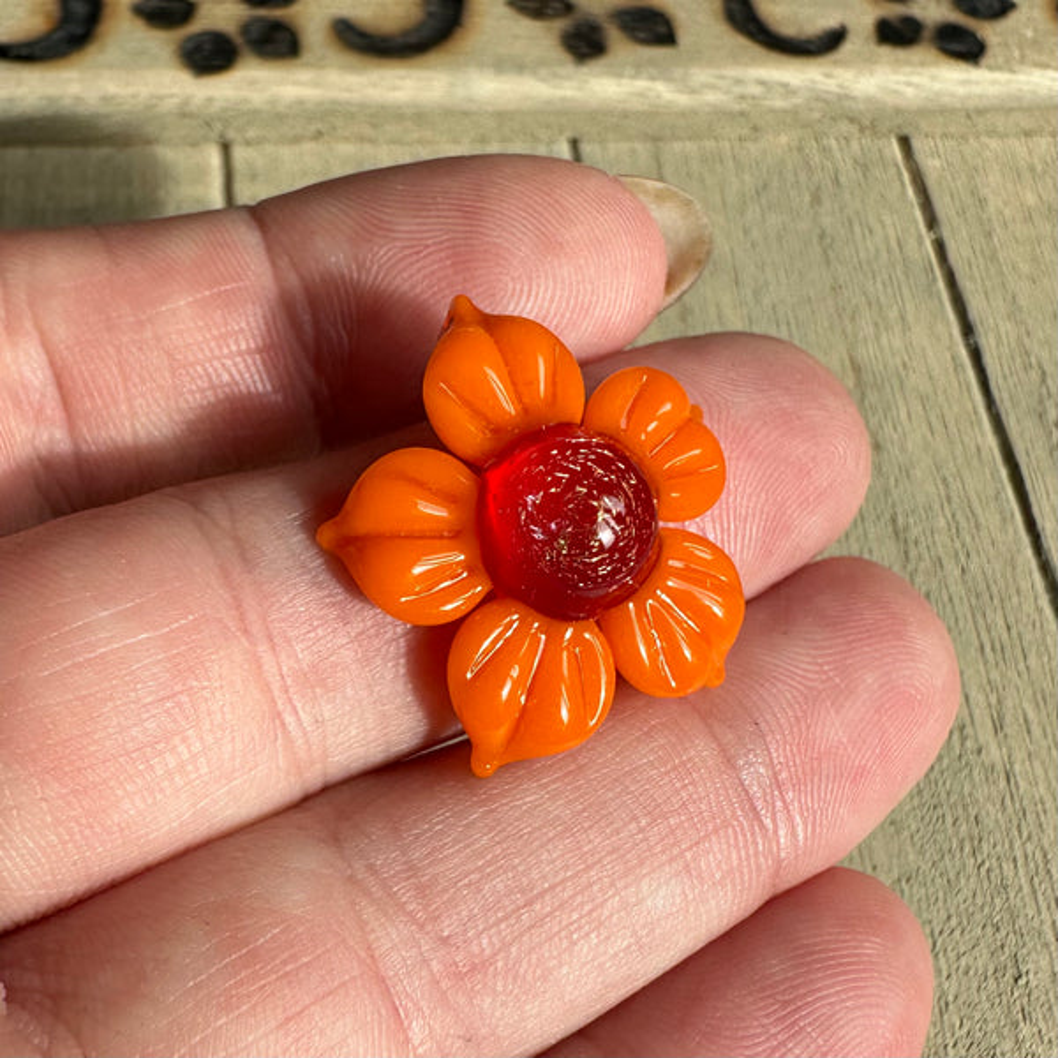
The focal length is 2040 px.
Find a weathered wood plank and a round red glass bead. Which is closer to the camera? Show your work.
Weathered wood plank: at (342, 161), depth ≈ 15.8 cm
Round red glass bead: at (566, 522), depth ≈ 11.7 cm
Comparison: 11.7 < 15.8
Answer: round red glass bead
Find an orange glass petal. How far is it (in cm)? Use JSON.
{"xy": [413, 536], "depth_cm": 11.9}
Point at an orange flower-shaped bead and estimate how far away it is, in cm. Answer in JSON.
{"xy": [547, 536], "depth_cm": 11.7}
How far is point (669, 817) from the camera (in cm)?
12.2
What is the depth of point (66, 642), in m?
0.118
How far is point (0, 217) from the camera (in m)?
0.151
